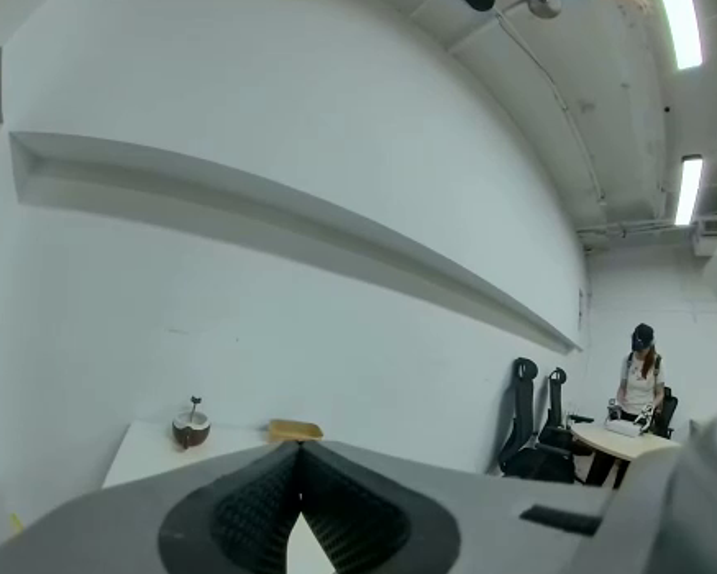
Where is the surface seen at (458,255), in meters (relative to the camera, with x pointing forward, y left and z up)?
(1.115, -0.443, 0.144)

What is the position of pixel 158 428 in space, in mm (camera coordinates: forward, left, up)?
(474, 545, -396)

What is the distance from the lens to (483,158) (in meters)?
1.42

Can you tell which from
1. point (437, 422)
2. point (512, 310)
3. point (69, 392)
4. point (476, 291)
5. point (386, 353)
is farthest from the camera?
point (512, 310)

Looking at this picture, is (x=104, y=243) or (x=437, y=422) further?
(x=437, y=422)

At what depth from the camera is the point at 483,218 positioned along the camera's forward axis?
1299mm

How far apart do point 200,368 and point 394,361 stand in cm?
76.7

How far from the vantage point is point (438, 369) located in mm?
1236

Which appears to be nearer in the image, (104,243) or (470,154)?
(104,243)

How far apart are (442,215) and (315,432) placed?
38.50 inches

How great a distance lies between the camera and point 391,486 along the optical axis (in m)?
0.06

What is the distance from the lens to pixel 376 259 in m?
1.02

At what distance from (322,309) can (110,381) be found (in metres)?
0.72

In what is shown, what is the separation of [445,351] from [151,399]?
1.29 m

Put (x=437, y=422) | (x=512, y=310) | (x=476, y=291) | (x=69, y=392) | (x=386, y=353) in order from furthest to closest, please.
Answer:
1. (x=512, y=310)
2. (x=476, y=291)
3. (x=437, y=422)
4. (x=386, y=353)
5. (x=69, y=392)

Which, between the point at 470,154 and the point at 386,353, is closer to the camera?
the point at 386,353

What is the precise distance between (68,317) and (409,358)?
4.172 ft

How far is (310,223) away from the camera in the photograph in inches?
33.79

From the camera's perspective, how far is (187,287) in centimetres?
60.3

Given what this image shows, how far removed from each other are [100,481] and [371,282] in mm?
1204

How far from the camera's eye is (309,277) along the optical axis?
0.84 m

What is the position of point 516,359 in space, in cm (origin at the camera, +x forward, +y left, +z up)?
(185.3, -127.3, -53.6)

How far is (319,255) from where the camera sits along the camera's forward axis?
34.12 inches
